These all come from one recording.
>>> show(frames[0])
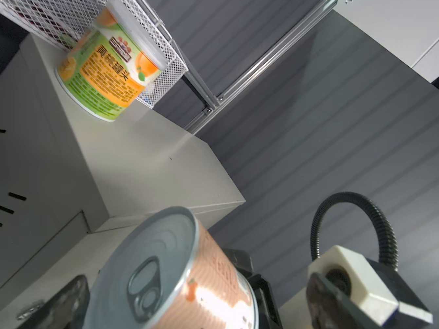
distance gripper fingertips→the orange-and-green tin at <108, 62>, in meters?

0.188 m

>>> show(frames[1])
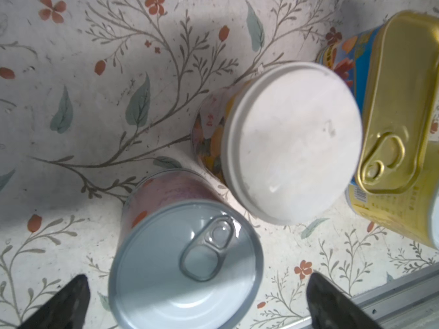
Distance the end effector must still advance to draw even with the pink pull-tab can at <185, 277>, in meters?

0.009 m

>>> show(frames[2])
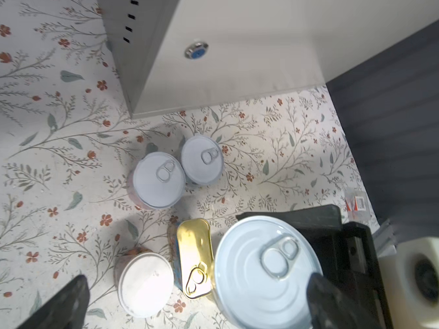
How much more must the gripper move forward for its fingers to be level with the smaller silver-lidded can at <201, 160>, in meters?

0.245 m

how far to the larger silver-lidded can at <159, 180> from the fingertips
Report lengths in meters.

0.221 m

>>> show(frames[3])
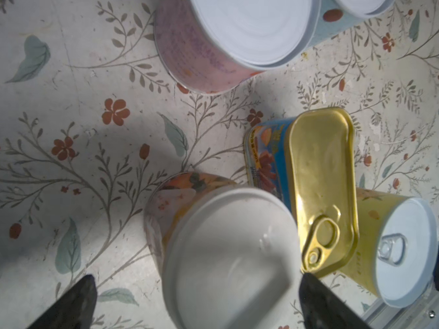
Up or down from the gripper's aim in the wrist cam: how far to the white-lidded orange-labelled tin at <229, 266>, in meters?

Up: 0.012 m

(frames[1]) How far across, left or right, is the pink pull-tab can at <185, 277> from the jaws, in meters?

Left: 0.004 m

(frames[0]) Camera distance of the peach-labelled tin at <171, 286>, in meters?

0.093 m

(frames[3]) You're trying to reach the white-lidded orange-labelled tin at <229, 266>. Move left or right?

Right

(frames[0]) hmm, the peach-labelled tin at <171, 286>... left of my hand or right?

Left

